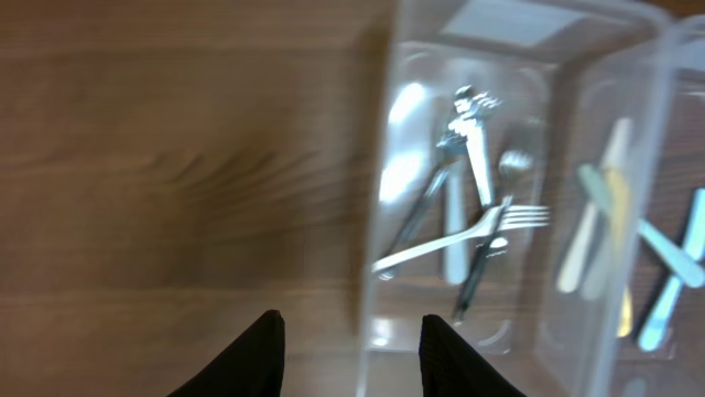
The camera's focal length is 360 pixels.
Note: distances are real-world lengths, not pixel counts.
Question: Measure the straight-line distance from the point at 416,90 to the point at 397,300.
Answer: 19.9 cm

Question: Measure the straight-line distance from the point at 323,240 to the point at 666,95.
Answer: 36.7 cm

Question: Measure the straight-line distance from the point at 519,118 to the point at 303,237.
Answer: 23.3 cm

